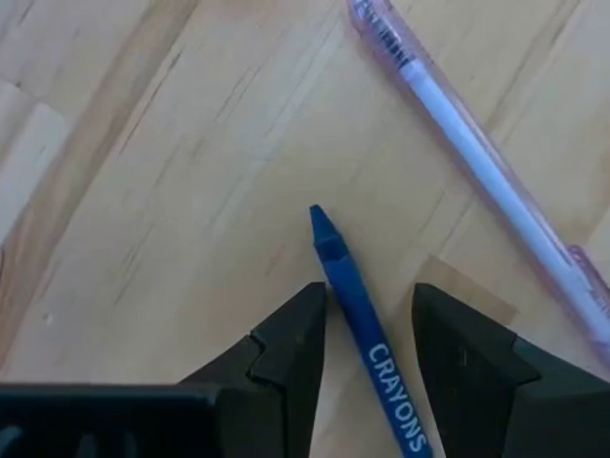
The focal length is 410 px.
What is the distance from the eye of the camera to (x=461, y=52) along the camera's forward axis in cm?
9.7

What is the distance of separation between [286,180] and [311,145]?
0.033ft

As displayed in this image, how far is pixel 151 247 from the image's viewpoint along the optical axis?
0.100 m

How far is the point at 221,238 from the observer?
100 millimetres

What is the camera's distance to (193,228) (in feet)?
0.328

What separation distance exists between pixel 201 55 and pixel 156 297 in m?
0.058

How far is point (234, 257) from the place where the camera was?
3.97 inches

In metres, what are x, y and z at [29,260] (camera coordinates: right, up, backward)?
(-0.064, -0.007, -0.100)

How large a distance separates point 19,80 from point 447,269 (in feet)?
0.357

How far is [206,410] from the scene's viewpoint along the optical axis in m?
0.035

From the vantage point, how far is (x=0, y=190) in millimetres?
98

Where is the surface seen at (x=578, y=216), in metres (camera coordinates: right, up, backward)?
(0.072, 0.003, -0.102)

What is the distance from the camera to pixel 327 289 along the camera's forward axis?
0.335 ft

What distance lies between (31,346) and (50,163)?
4.3 cm
